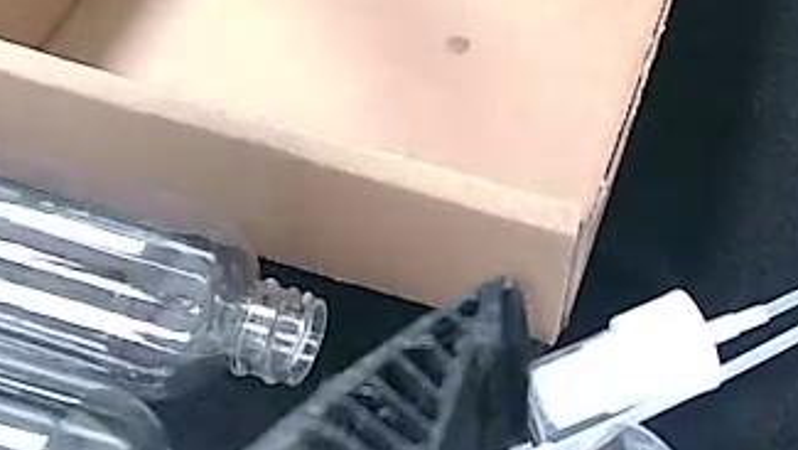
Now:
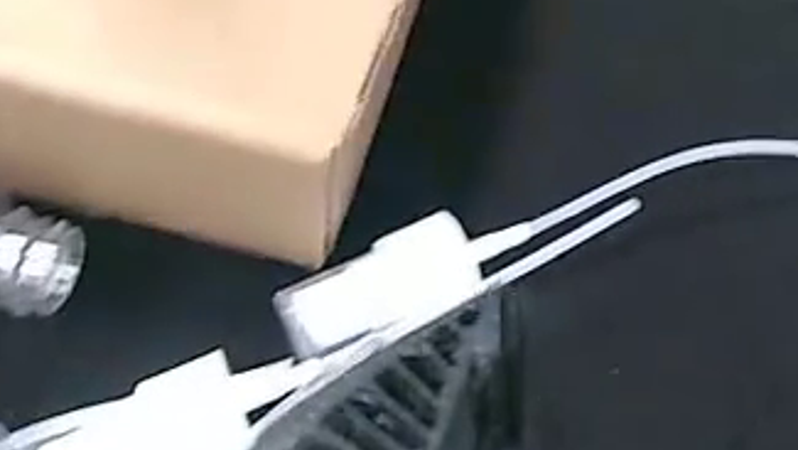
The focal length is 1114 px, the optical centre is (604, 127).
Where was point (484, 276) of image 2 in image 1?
[723, 361]
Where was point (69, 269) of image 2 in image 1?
[314, 339]
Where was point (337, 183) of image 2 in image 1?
[580, 257]
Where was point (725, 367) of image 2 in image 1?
out of view
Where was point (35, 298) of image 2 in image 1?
[283, 368]
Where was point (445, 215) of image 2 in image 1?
[681, 294]
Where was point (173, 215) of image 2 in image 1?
[412, 283]
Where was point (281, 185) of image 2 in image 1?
[523, 258]
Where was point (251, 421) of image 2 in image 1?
out of view
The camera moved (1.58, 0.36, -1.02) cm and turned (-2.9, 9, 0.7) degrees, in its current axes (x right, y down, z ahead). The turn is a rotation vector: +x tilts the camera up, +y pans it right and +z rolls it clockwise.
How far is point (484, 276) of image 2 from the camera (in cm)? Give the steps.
Same point in image 1: (723, 361)
Lens distortion: small
With the camera's turn undone = (723, 361) rotated by (2.9, -9, -0.7) degrees = (550, 301)
Disparity in x = 550 - 484 = 66 px
Pixels from centre = 550 - 604 = -54 px
Depth = (focal length × move right - pixels from centre × move ahead) / disparity = (1114 × 1.58 - (-54) × (-1.02)) / 66 = (1760.12 - 55.08) / 66 = 1705.04 / 66 = 25.8 cm
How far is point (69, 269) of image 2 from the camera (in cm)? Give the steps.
Same point in image 1: (314, 339)
Lens distortion: small
With the camera's turn undone = (314, 339) rotated by (2.9, -9, -0.7) degrees = (123, 296)
Disparity in x = 123 - 69 = 54 px
Pixels from centre = 123 - 604 = -481 px
Depth = (focal length × move right - pixels from centre × move ahead) / disparity = (1114 × 1.58 - (-481) × (-1.02)) / 54 = (1760.12 - 490.62) / 54 = 1269.5 / 54 = 23.5 cm
